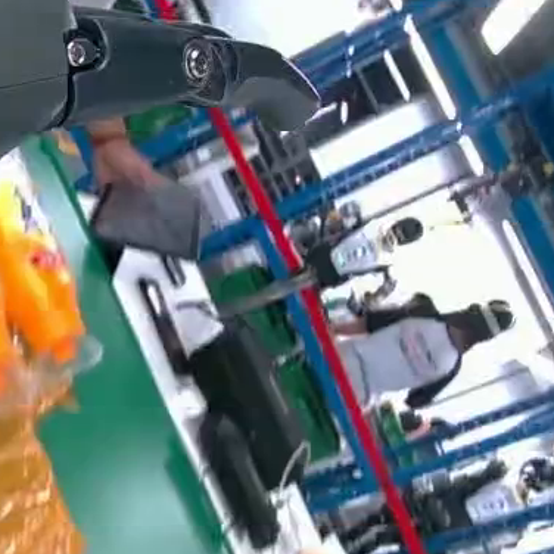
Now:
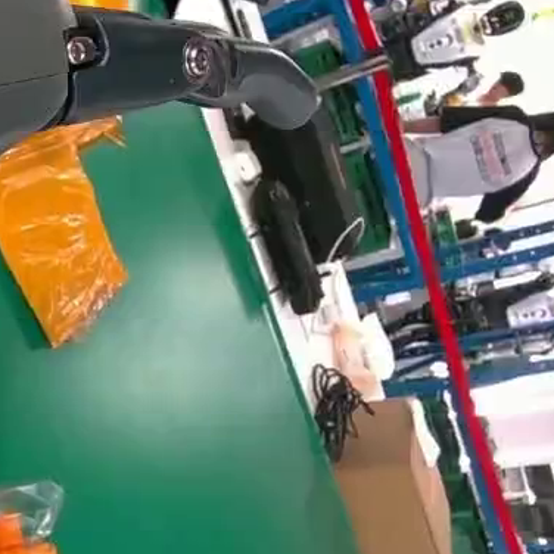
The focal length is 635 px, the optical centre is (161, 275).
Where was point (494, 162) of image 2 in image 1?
[420, 358]
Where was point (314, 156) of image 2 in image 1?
[253, 384]
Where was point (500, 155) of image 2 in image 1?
[424, 351]
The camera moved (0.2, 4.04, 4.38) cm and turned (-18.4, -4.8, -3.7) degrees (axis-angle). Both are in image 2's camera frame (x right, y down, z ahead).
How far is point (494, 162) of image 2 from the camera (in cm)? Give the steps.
In image 1: (420, 358)
Lens distortion: small
Corrected for the turn = (420, 358) rotated by (18.4, 4.8, 3.7) degrees = (487, 171)
Disparity in y = 171 - 162 = 9 px, too small to triangulate
Depth by eye ≈ 207.2 cm
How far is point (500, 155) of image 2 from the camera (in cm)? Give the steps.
In image 1: (424, 351)
Lens distortion: small
Corrected for the turn = (424, 351) rotated by (18.4, 4.8, 3.7) degrees = (493, 164)
Disparity in y = 164 - 155 = 9 px, too small to triangulate
Depth by eye ≈ 205.9 cm
